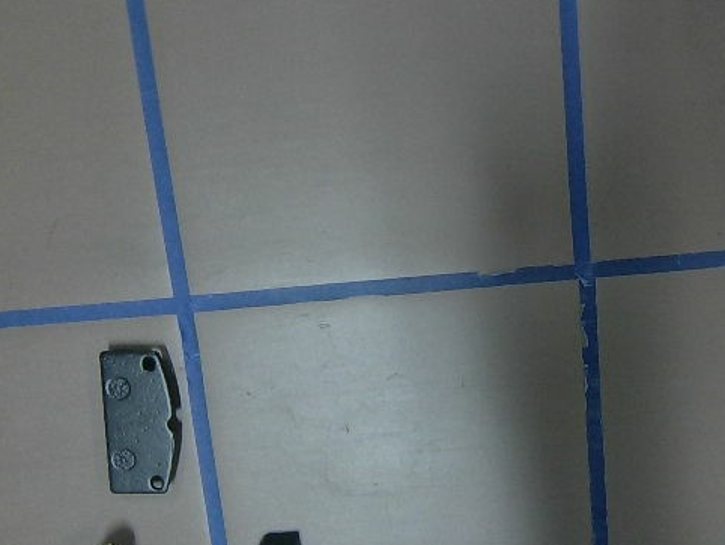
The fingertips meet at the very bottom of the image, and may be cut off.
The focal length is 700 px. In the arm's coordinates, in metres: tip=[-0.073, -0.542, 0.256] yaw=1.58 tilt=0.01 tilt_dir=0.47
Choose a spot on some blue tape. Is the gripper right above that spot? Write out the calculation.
Blue tape: pixel (197, 392)
Going straight down, the gripper lands at: (478, 334)
Gap right in the picture ≈ -0.172 m
Gap up in the picture ≈ -0.031 m
Picture right, in the arm's axes = (cos(yaw), sin(yaw)) = (cos(1.58), sin(1.58)) = (-0.009, 1.000)
Picture up, in the arm's axes = (-sin(yaw), cos(yaw)) = (-1.000, -0.009)
Move = gap right × picture right + gap up × picture up = -0.172 × (-0.009, 1.000) + (-0.031) × (-1.000, -0.009) = (0.033, -0.172) m
Goal = tip + move = (-0.073, -0.542) + (0.033, -0.172) = (-0.040, -0.714) m
Distance to move = √(0.033² + (-0.172)²) = 0.175 m
Lined up (within 0.02 m)? 0.175 ≥ 0.02, so no
